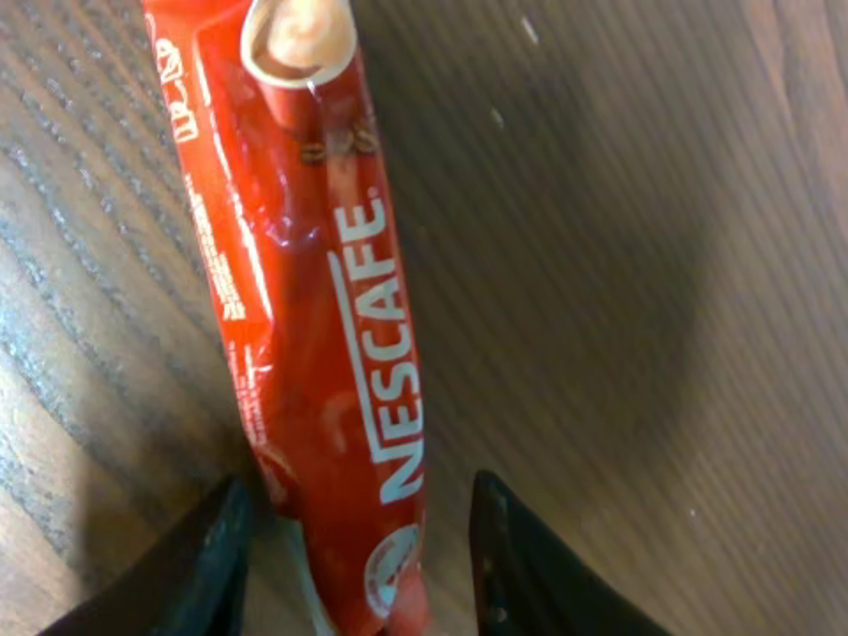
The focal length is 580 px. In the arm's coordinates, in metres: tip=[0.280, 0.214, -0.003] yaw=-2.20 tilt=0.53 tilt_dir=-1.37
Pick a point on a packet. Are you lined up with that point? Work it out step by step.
Packet: pixel (258, 62)
Where the gripper would land: (349, 526)
Error right in the picture ≈ -0.018 m
Error up in the picture ≈ 0.067 m
Picture right, in the arm's axes = (cos(yaw), sin(yaw)) = (cos(-2.20), sin(-2.20)) = (-0.589, -0.808)
Picture up, in the arm's axes = (-sin(yaw), cos(yaw)) = (0.808, -0.589)
Move = error right × picture right + error up × picture up = -0.018 × (-0.589, -0.808) + 0.067 × (0.808, -0.589) = (0.065, -0.025) m
Target = tip + move = (0.280, 0.214) + (0.065, -0.025) = (0.345, 0.189) m
Length of the move = √(0.065² + (-0.025)²) = 0.070 m
Lined up (within 0.02 m)? 0.070 ≥ 0.02, so no
